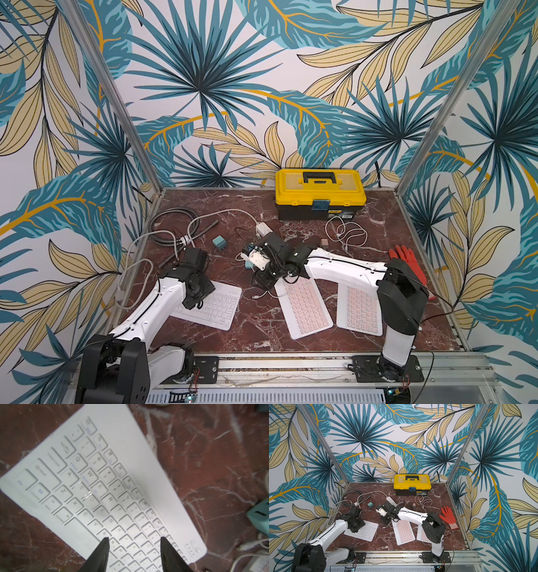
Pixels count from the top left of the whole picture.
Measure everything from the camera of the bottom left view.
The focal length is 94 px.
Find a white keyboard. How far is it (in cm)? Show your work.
Pixel: (101, 485)
Edges: (69, 545), (160, 466)
Size in the image = √((160 - 69)² + (545 - 466)²) = 121 px
Physical size ≈ 14.8 cm
Distance = focal length × physical size / size in the image = 94 × 14.8 / 121 = 11.5 cm
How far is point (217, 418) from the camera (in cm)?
11.1
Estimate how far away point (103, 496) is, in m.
0.11
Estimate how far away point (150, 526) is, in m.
0.13
